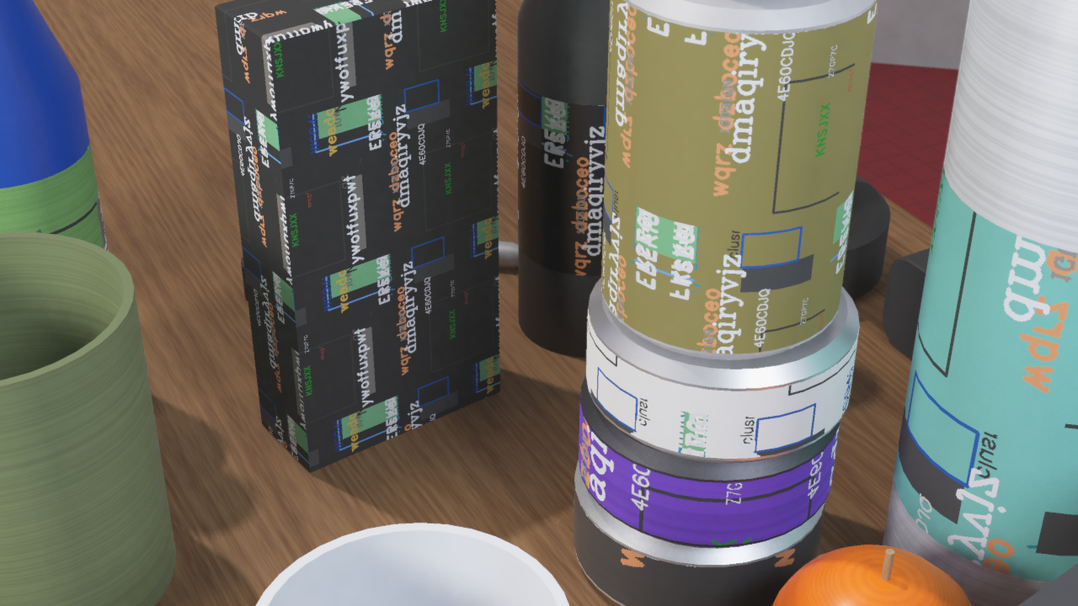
[request] Ranking the box at (365, 212) and the spot at pixel (709, 299) by distance from the camera, which comes out farther? Return JSON.
[reply] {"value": "box at (365, 212)"}
[request] please estimate depth for the spot at pixel (272, 567)
Report lengths in centimetres. Return JSON.
[reply] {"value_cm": 54.3}
[request] Between the spot at pixel (117, 569) and the spot at pixel (238, 279), which is at greater depth? Return JSON.
[reply] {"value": "spot at pixel (238, 279)"}
[request] what depth is the spot at pixel (868, 224) at
Report lengths in centimetres. Return JSON.
[reply] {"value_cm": 67.5}
[request] Which is closer to the camera if you compare the spot at pixel (401, 518) and the spot at pixel (659, 47)? Return JSON.
[reply] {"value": "spot at pixel (659, 47)"}
[request] Roughly how far is the spot at pixel (868, 224) from the box at (365, 212) in the actual scene? Report lengths in centimetres. Return JSON.
[reply] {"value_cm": 24.0}
